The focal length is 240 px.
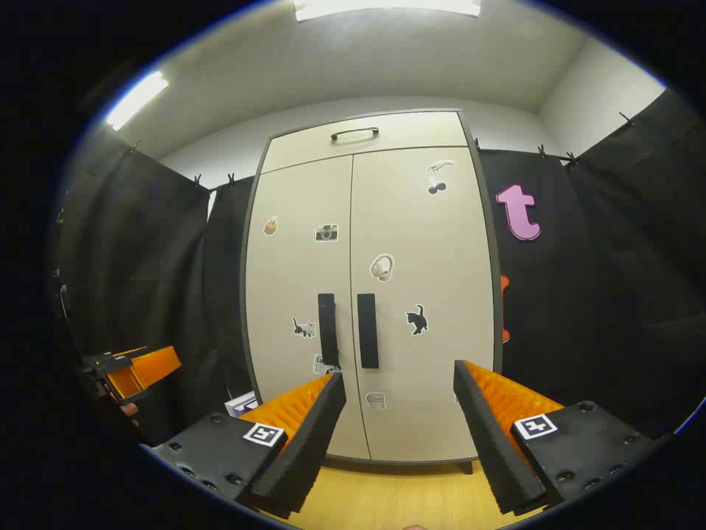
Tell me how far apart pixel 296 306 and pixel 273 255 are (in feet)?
0.456

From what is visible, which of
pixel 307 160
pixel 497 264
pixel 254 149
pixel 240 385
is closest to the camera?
pixel 497 264

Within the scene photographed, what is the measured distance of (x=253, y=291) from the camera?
50.1 centimetres

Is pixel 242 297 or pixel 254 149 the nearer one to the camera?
pixel 242 297

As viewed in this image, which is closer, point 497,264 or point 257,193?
point 497,264

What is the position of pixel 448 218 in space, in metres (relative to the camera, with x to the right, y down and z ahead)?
(0.179, -0.101, 0.411)

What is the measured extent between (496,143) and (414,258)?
161.5cm

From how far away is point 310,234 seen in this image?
0.496 m

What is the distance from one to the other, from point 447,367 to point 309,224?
43.1 cm

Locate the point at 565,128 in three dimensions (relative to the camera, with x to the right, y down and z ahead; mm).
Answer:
(1766, -1438, 1060)

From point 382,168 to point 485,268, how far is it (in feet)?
1.057

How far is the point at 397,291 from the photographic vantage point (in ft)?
1.376

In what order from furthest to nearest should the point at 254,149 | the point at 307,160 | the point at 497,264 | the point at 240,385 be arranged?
the point at 254,149 → the point at 240,385 → the point at 307,160 → the point at 497,264

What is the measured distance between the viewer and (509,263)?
83.3cm

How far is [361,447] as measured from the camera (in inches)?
15.41

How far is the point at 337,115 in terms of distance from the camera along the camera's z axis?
5.422 ft

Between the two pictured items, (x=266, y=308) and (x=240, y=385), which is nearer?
(x=266, y=308)

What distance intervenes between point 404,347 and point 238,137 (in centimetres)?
215.8

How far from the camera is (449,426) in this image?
0.348 metres

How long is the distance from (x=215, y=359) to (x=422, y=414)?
44.81 inches

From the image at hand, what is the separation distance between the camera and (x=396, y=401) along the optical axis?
15.32 inches

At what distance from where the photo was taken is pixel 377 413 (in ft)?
1.298

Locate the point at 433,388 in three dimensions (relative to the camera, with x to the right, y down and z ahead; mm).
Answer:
(144, 269, 374)
